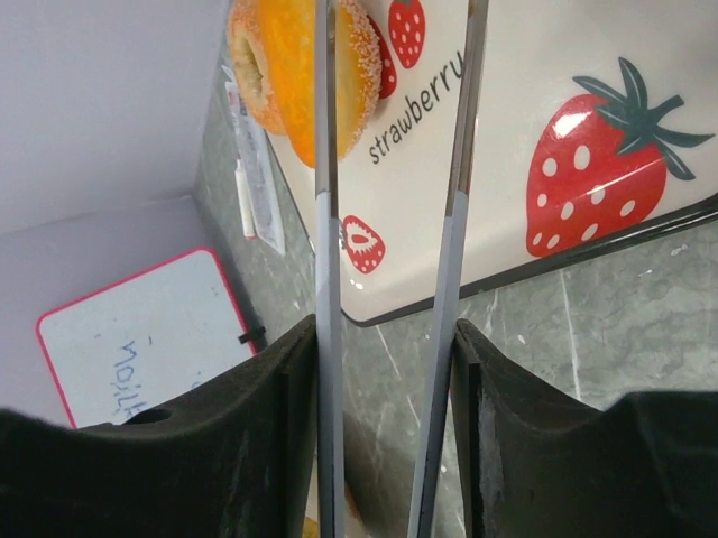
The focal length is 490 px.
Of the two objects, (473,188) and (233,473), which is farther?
(473,188)

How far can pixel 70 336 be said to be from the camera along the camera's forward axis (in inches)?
30.31

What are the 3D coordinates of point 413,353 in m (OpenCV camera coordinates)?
(0.041, 0.063, 0.364)

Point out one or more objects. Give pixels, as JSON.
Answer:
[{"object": "sugared ring", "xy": [283, 67]}]

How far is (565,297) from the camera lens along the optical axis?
0.22m

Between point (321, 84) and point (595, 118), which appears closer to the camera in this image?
point (321, 84)

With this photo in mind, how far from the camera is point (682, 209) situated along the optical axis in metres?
0.14

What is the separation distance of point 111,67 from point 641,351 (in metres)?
0.52

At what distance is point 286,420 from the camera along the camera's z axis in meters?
0.10

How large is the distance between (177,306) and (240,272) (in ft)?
0.34

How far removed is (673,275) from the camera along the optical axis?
16.9cm

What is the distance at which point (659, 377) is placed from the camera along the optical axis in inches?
7.38

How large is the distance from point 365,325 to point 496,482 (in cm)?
31.0

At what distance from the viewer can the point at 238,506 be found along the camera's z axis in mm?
72

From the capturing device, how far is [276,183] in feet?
1.63

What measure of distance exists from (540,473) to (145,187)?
0.85 m

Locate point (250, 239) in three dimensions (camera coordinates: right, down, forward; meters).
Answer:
(-0.136, -0.038, 0.638)

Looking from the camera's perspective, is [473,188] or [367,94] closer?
[473,188]
